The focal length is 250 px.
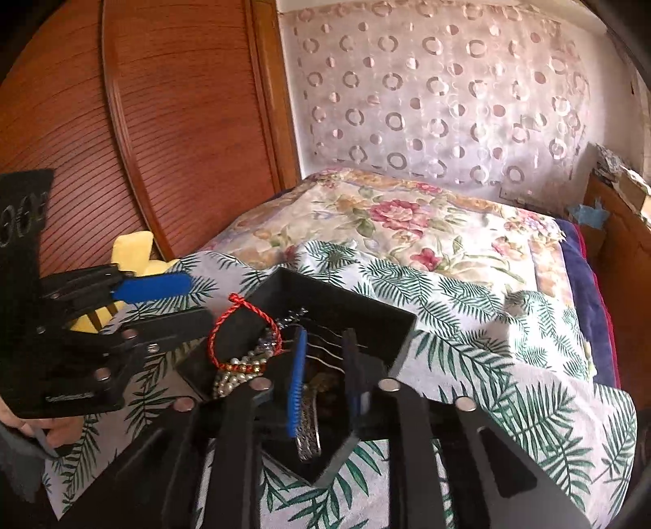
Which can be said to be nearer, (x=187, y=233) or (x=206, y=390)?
(x=206, y=390)

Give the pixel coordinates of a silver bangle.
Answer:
(309, 431)

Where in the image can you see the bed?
[508, 337]

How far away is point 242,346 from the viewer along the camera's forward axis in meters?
0.200

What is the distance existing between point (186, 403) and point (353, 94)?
2.083m

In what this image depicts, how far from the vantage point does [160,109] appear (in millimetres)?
593

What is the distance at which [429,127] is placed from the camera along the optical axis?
1469 millimetres

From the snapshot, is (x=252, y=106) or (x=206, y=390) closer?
(x=206, y=390)

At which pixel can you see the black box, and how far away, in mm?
(325, 301), 203 mm

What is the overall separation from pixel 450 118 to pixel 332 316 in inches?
71.90

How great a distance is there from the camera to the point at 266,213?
38.18 inches

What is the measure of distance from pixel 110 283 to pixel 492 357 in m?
0.308

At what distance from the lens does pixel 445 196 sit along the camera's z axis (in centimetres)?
106.2

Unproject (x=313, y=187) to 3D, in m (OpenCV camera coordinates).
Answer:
(-0.054, -0.413, 1.143)

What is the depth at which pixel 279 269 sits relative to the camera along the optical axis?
0.717 ft

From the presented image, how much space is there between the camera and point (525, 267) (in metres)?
0.635

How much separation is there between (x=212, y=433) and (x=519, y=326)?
1.961 feet

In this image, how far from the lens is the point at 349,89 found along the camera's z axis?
154.4 cm

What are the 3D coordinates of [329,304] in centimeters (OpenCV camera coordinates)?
(0.4, 2.5, 20.2)

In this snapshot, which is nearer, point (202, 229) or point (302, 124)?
point (202, 229)

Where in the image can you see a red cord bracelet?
(240, 330)
